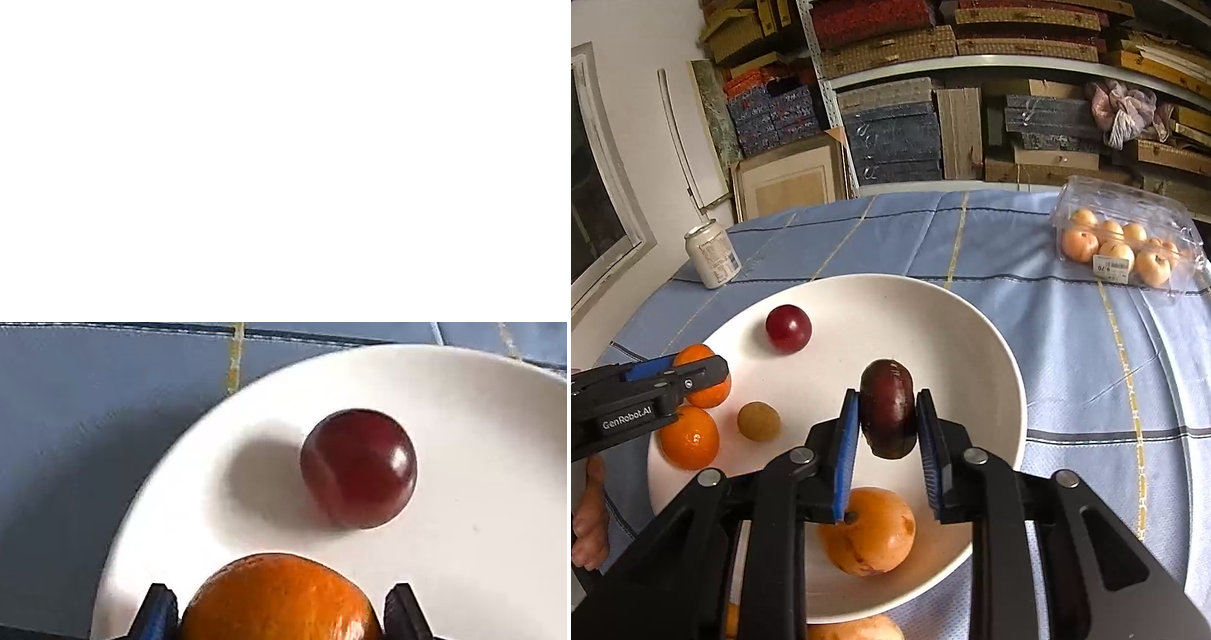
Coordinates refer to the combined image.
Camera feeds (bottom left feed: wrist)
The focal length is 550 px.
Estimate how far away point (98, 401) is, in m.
0.227
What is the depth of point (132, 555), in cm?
14.2
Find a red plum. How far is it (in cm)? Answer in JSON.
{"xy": [358, 465], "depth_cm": 17.1}
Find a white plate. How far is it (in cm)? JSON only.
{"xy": [546, 422], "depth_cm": 22.5}
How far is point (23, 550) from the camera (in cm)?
17.6
